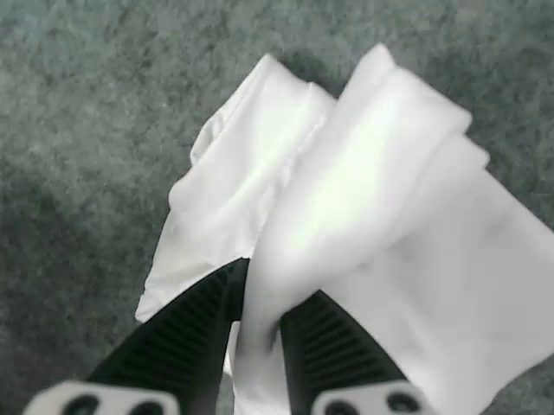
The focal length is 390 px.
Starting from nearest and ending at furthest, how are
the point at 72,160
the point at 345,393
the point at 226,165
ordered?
the point at 345,393 → the point at 226,165 → the point at 72,160

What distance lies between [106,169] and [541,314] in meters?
0.191

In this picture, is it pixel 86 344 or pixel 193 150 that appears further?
pixel 86 344

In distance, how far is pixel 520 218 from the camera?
0.155 meters

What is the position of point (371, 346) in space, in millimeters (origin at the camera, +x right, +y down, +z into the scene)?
(20, 32, 92)

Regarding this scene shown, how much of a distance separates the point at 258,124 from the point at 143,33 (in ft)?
0.200

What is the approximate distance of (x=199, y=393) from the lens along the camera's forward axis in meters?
0.080

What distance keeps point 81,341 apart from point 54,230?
56 mm

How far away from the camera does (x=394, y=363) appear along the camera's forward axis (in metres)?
0.087

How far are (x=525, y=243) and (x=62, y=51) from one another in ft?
0.650

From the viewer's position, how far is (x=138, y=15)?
0.495 ft

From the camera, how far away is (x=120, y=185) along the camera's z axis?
168 mm

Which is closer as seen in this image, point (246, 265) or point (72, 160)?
point (246, 265)

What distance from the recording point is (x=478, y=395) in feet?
0.541

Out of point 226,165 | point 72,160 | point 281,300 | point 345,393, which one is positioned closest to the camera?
point 345,393

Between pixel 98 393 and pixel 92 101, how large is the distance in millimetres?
125

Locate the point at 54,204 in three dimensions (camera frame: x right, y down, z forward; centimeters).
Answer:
(-10.0, -0.1, 17.0)

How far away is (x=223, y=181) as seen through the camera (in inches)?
5.71

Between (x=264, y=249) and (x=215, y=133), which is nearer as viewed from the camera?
(x=264, y=249)

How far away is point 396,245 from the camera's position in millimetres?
153

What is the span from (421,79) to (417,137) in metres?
0.047

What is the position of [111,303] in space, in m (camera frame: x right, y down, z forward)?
(-0.080, 0.044, 0.181)

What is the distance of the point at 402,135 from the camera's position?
123 millimetres
